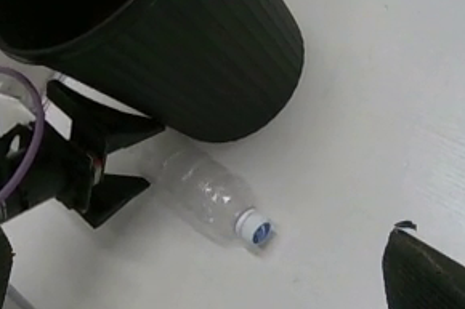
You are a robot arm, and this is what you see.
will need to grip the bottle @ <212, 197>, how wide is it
~7.3 centimetres

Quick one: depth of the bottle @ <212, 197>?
~68.5 centimetres

